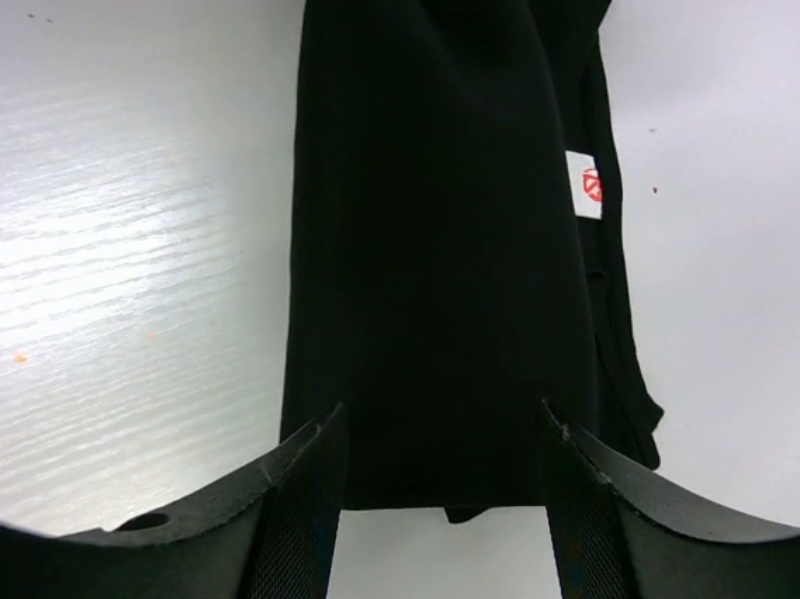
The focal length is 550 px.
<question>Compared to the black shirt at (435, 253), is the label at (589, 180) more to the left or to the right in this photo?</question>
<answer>right</answer>
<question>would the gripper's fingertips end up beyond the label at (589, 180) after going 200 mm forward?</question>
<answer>yes</answer>
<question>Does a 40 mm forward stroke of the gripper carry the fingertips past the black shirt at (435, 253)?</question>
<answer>no</answer>
